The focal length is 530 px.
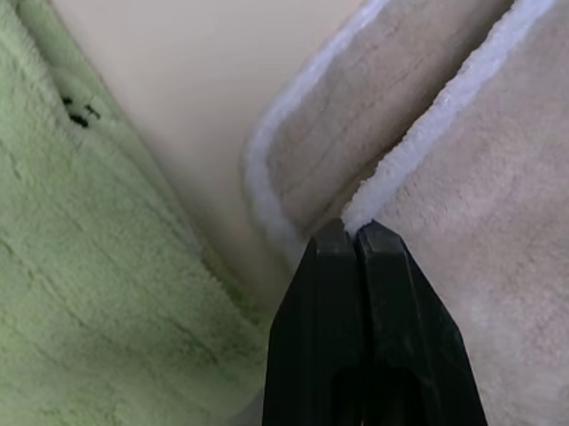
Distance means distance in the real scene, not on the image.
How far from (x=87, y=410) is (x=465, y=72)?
165 mm

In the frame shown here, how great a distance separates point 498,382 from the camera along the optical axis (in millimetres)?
181

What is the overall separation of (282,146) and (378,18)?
6.3cm

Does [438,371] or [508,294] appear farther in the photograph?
[508,294]

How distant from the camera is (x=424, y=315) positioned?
0.354 feet

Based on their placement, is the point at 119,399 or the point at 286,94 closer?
the point at 119,399

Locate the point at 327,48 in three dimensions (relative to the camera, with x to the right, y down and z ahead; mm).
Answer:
(16, -61, 193)

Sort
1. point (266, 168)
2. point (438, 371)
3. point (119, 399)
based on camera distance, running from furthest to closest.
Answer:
point (266, 168), point (119, 399), point (438, 371)

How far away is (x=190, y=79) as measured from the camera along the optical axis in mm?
184

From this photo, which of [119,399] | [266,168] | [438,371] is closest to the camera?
[438,371]

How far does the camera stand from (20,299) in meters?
0.139

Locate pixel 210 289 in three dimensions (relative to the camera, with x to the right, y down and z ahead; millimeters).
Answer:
(-19, 20, 140)

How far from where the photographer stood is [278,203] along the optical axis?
0.614ft

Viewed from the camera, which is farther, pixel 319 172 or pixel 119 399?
pixel 319 172

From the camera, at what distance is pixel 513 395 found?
0.180m

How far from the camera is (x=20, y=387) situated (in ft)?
0.459

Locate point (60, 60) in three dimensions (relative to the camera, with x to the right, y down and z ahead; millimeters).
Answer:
(-69, -47, 162)

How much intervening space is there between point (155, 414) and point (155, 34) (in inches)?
4.99

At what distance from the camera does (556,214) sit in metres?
0.190

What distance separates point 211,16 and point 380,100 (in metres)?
0.069

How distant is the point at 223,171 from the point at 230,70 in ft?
0.122

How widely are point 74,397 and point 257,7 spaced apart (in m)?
0.138

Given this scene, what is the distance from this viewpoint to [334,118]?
19.1 cm
